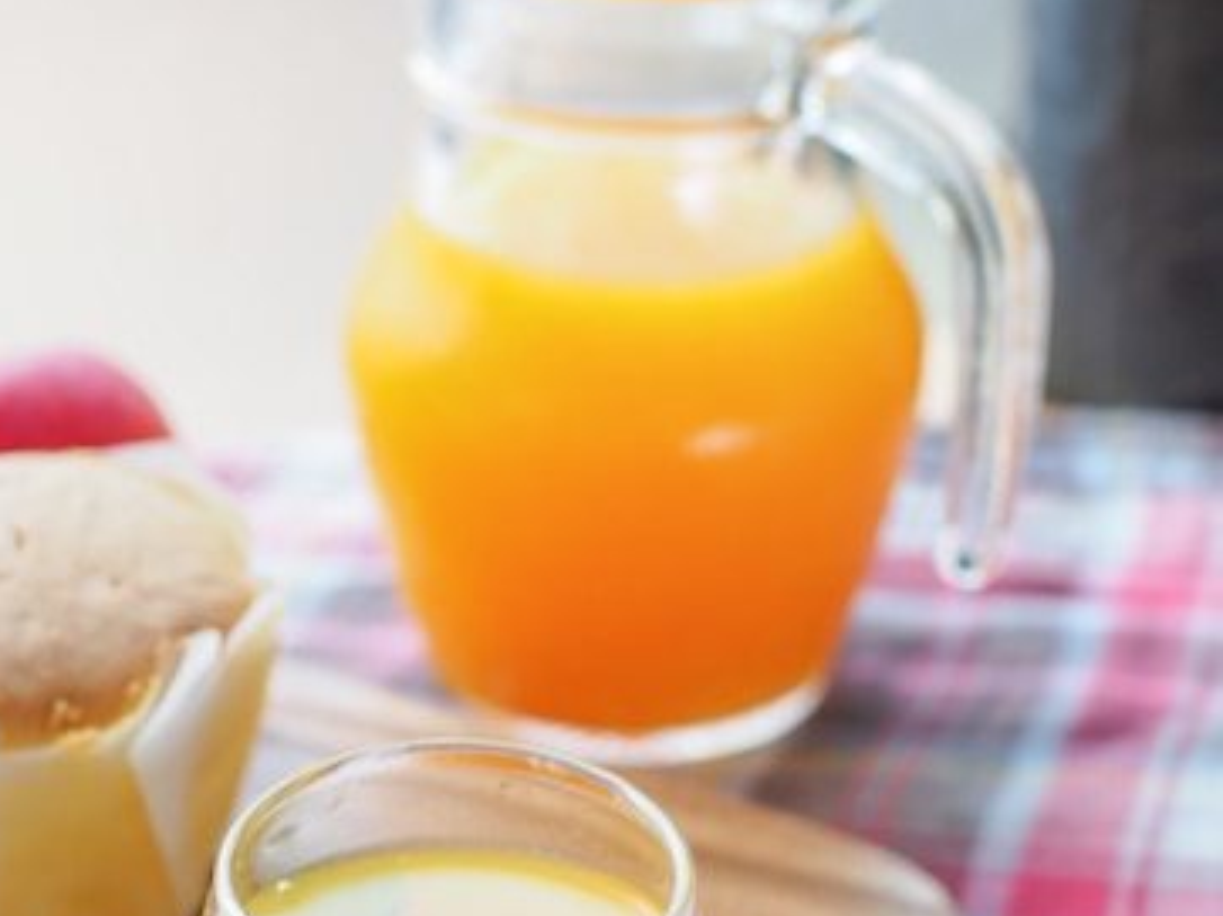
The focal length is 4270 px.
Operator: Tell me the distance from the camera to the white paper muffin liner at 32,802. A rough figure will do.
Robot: Close to 697 mm.
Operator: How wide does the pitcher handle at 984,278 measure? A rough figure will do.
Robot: I'd put it at 16 mm.
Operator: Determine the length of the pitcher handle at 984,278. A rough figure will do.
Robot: 93 mm or so.
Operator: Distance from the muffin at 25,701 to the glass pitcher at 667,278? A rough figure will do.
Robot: 144 mm
